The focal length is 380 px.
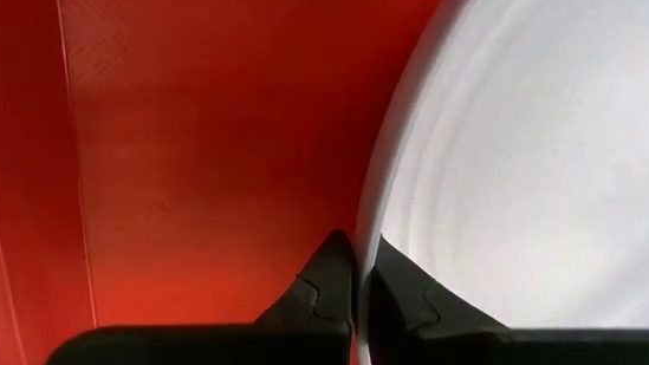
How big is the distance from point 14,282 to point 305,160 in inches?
3.39

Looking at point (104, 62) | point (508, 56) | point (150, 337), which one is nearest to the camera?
point (150, 337)

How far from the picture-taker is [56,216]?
103 millimetres

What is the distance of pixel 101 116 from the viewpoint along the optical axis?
0.337 ft

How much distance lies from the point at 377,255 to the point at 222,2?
77 mm

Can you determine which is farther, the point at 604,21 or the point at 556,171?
the point at 556,171

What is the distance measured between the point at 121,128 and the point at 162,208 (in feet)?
0.09

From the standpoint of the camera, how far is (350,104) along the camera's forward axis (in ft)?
0.41

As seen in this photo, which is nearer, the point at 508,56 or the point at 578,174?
the point at 508,56

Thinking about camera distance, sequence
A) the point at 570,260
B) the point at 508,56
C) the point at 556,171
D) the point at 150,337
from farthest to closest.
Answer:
the point at 570,260 → the point at 556,171 → the point at 508,56 → the point at 150,337

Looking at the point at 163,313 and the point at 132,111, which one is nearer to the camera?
the point at 132,111

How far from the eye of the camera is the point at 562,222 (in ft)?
0.53

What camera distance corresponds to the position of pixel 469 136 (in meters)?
0.13

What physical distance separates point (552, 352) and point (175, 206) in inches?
4.28

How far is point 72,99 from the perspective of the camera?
0.324 ft

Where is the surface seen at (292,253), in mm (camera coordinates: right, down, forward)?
(-12, 26, 140)

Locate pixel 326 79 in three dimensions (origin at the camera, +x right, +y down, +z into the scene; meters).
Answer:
(0.001, -0.032, 0.119)

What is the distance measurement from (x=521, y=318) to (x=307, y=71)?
0.479 feet

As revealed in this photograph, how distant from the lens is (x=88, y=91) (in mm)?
99

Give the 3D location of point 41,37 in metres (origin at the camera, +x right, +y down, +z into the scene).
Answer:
(-0.066, -0.034, 0.089)

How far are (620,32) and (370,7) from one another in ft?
0.30

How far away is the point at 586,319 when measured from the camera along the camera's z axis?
0.615 ft

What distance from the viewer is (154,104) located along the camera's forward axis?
0.347 feet
